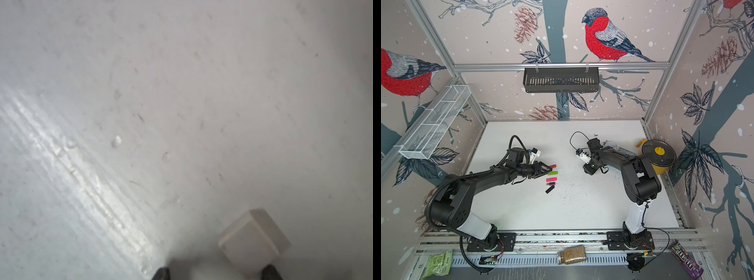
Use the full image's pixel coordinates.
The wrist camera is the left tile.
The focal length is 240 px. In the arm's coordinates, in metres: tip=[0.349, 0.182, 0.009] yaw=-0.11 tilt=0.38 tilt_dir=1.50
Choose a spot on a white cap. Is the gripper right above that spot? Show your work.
White cap: at (252, 243)
Going straight down, the gripper lands at: (217, 277)
Offset right in the image ~ 0.013 m
Offset up in the image ~ 0.016 m
Image right, in the arm's axes = (cos(yaw), sin(yaw)) = (cos(-0.11), sin(-0.11)) = (0.994, -0.110)
Image up, in the arm's axes = (-sin(yaw), cos(yaw)) = (0.110, 0.994)
Move = offset right * image right + offset up * image up = 0.013 * (0.994, -0.110) + 0.016 * (0.110, 0.994) = (0.015, 0.014) m
Goal = tip + move = (0.349, 0.182) + (0.015, 0.014) = (0.364, 0.196) m
Distance to move = sqrt(0.015**2 + 0.014**2) = 0.021 m
Lined up (within 0.02 m)? 0.021 >= 0.02, so no
